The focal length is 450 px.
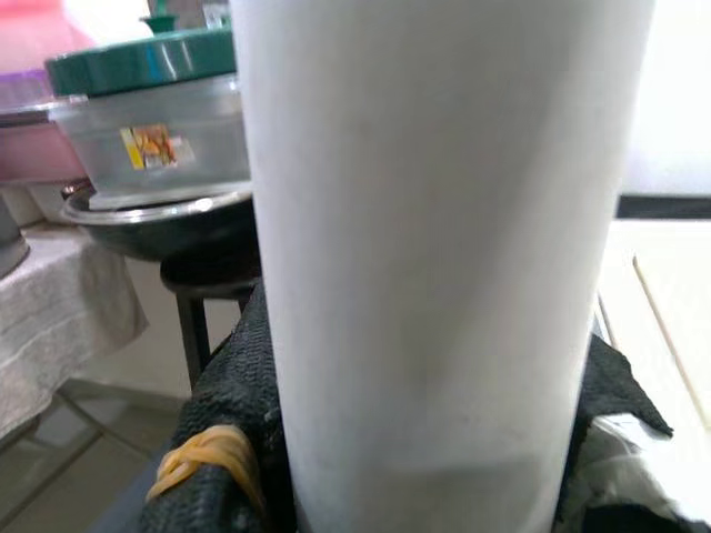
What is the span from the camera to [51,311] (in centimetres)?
69.2

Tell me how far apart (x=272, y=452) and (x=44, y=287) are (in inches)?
30.61

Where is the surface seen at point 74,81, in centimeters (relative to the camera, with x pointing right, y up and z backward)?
(-33.6, 21.1, -52.7)

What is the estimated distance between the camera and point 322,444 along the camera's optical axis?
60 mm

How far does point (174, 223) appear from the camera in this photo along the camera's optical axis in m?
0.55

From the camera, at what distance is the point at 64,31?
79.4 centimetres

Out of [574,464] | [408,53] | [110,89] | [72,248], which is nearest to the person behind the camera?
[408,53]

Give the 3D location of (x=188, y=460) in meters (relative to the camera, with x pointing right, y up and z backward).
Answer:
(-0.023, -0.027, -0.060)

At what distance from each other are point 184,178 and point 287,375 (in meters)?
0.59

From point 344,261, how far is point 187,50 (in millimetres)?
571

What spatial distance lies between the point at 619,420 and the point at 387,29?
0.194 feet

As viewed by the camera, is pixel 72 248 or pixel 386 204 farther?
pixel 72 248

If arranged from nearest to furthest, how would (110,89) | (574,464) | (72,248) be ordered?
1. (574,464)
2. (110,89)
3. (72,248)

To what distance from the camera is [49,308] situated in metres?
0.69

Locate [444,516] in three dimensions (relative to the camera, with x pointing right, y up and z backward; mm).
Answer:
(11, -34, -60)

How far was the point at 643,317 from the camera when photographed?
0.33 m

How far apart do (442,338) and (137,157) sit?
643mm

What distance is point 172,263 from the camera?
0.63 meters

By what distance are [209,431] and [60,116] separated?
2.260ft

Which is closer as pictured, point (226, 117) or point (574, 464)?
point (574, 464)

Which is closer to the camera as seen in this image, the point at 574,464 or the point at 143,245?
the point at 574,464

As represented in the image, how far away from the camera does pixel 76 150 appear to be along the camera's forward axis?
0.63 m

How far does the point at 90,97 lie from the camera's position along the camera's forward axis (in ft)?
1.80
